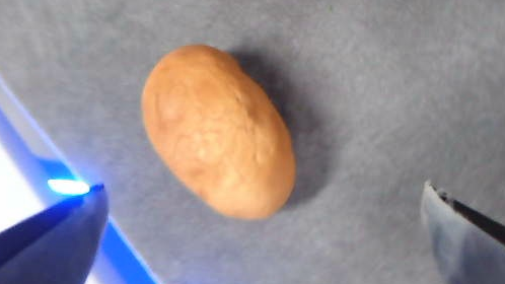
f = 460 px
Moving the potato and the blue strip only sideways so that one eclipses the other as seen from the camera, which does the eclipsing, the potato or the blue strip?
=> The blue strip
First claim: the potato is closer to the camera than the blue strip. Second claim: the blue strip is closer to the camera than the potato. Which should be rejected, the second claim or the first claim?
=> The first claim
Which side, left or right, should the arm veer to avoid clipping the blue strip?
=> Right
